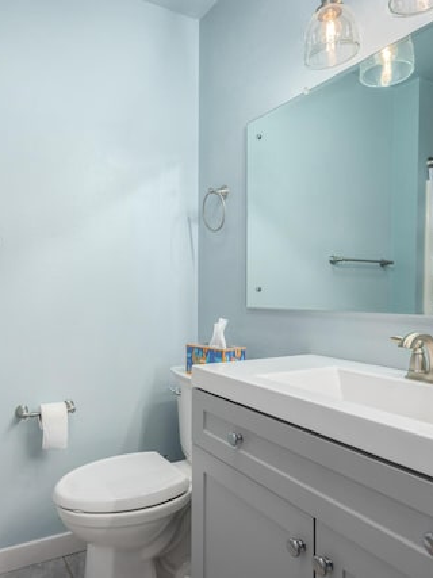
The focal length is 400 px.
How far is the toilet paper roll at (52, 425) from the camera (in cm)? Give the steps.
Endpoints: (53, 402), (55, 449)
True span: about 18.4 cm
Span in the image = sqrt((55 - 53)^2 + (449 - 402)^2) = 47 px
Depth = focal length * true span / span in the image = 400 * 18.4 / 47 = 156.6 cm
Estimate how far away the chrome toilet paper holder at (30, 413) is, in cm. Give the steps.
Endpoints: (14, 413), (75, 405)
True span: about 24.7 cm
Span in the image = sqrt((75 - 14)^2 + (413 - 405)^2) = 62 px
Depth = focal length * true span / span in the image = 400 * 24.7 / 62 = 159.4 cm
